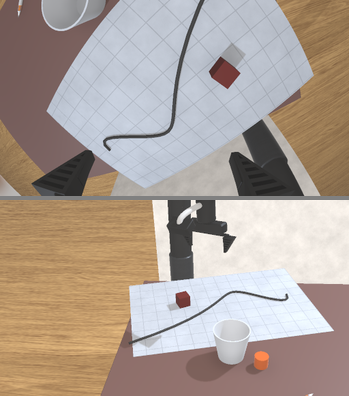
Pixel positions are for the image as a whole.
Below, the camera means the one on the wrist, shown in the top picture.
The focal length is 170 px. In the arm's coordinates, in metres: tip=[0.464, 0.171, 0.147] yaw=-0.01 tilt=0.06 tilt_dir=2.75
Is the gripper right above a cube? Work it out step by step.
Cube: pixel (224, 72)
Spot straight below the gripper: (174, 72)
Error right in the image ≈ 0.081 m
Error up in the image ≈ 0.013 m
Image right, in the arm's axes = (cos(yaw), sin(yaw)) = (cos(-0.01), sin(-0.01)) = (1.000, -0.010)
Image up, in the arm's axes = (-sin(yaw), cos(yaw)) = (0.010, 1.000)
Move = error right × image right + error up × image up = 0.081 × (1.000, -0.010) + 0.013 × (0.010, 1.000) = (0.081, 0.012) m
New position = tip + move = (0.464, 0.171) + (0.081, 0.012) = (0.545, 0.183) m
Distance to move = √(0.081² + 0.012²) = 0.082 m
Lined up (within 0.02 m)? 0.082 ≥ 0.02, so no
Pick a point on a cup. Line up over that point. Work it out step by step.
Cup: pixel (70, 12)
Spot straight below the gripper: (174, 72)
Error right in the image ≈ -0.180 m
Error up in the image ≈ 0.121 m
Image right, in the arm's axes = (cos(yaw), sin(yaw)) = (cos(-0.01), sin(-0.01)) = (1.000, -0.010)
Image up, in the arm's axes = (-sin(yaw), cos(yaw)) = (0.010, 1.000)
Move = error right × image right + error up × image up = -0.180 × (1.000, -0.010) + 0.121 × (0.010, 1.000) = (-0.179, 0.123) m
New position = tip + move = (0.464, 0.171) + (-0.179, 0.123) = (0.285, 0.294) m
Distance to move = √((-0.179)² + 0.123²) = 0.217 m
Already lined up (within 0.02 m)? 0.217 ≥ 0.02, so no
